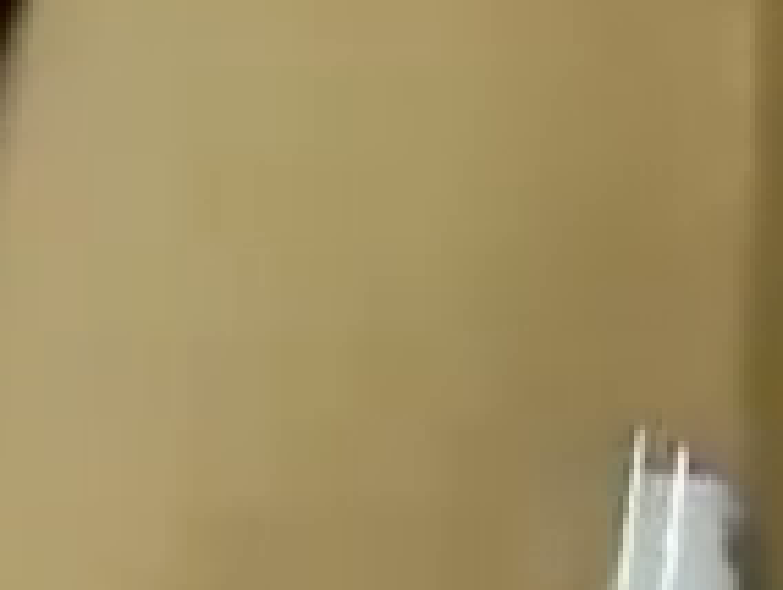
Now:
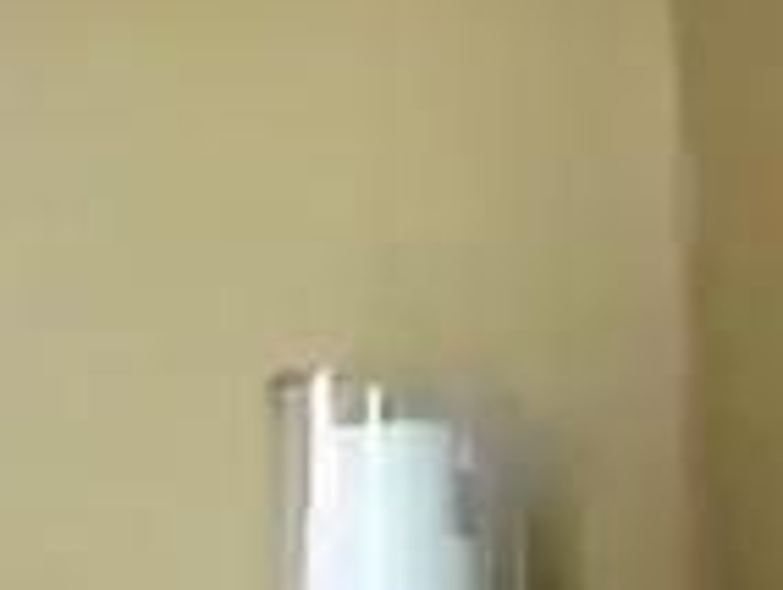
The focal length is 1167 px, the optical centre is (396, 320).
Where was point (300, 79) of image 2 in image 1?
[419, 1]
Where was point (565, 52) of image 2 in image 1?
[662, 11]
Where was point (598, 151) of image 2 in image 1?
[686, 104]
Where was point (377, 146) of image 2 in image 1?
[487, 71]
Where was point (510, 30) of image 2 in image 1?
out of view
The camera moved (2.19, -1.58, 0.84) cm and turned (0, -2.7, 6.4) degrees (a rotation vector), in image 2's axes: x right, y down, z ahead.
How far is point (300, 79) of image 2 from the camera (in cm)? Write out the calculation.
Same point in image 1: (419, 1)
Lens distortion: small
With the camera's turn undone = (419, 1) rotated by (0, 2.7, -6.4) degrees = (438, -3)
Disparity in x = 438 - 300 = 138 px
Pixels from centre = 438 - 396 = 42 px
Depth = (focal length × move right - pixels from centre × move ahead) / disparity = (1167 × 2.19 - 42 × 0.84) / 138 = (2555.73 - 35.28) / 138 = 2520.45 / 138 = 18.3 cm
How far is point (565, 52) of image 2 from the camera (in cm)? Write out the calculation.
Same point in image 1: (662, 11)
Lens distortion: too large to triangulate
Estimated depth ≈ 18.4 cm
